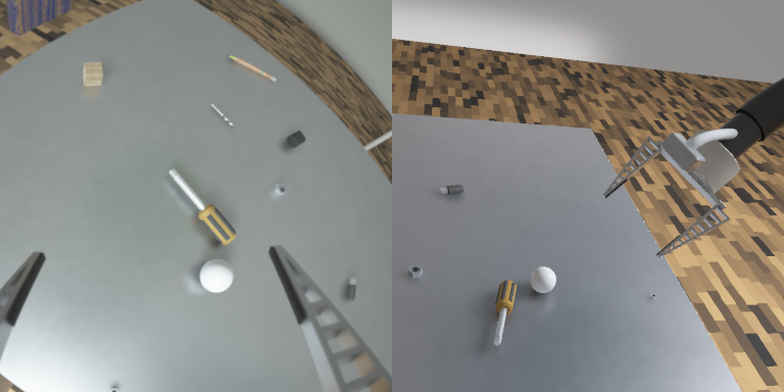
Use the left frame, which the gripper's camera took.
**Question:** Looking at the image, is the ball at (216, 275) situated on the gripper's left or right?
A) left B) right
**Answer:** B)

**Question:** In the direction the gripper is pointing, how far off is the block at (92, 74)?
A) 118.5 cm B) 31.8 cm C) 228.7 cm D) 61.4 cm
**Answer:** B)

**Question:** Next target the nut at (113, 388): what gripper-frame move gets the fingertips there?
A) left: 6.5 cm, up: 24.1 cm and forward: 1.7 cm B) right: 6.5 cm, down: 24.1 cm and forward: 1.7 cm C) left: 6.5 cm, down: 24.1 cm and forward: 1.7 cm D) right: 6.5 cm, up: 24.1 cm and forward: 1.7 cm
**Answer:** C)

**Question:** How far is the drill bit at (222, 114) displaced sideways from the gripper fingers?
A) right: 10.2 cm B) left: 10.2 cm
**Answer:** A)

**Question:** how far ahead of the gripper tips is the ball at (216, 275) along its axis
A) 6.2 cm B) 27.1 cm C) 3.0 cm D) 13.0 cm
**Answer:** D)

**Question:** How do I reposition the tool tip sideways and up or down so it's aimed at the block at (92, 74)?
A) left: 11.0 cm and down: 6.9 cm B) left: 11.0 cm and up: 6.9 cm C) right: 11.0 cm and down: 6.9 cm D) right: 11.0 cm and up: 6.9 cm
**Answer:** B)

